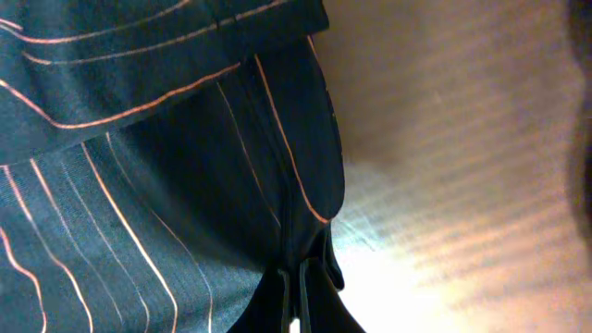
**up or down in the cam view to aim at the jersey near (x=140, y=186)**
up

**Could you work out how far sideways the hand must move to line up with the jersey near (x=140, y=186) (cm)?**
4.5 left

